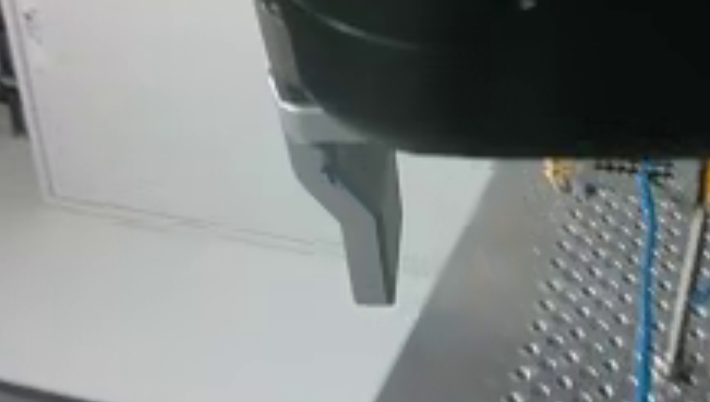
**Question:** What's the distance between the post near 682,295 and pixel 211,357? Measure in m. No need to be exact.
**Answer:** 1.22 m.

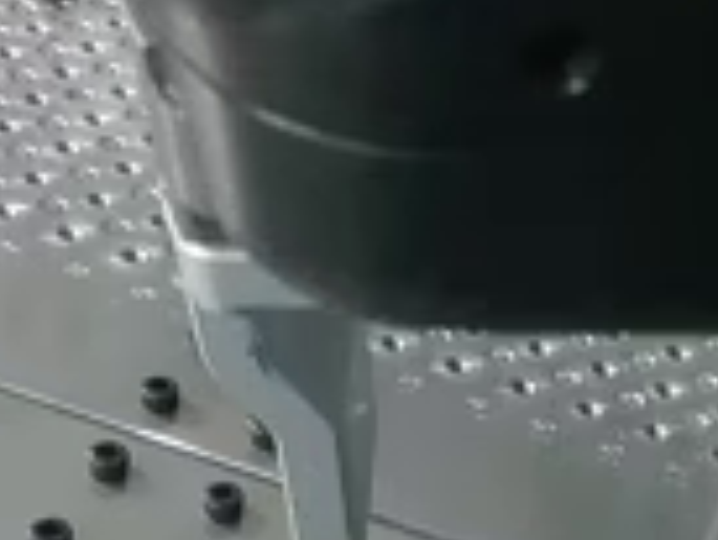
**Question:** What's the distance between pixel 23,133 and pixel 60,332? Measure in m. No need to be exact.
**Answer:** 0.10 m.

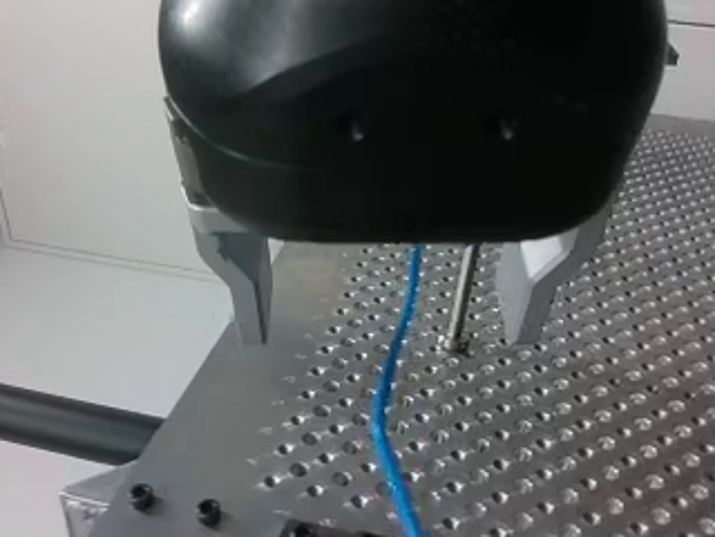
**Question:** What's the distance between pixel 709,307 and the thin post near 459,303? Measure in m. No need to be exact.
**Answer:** 0.19 m.

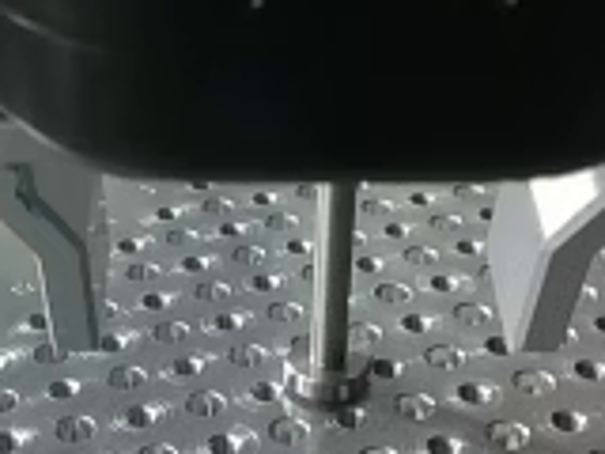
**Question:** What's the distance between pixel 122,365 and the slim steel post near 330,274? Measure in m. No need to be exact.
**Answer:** 0.06 m.

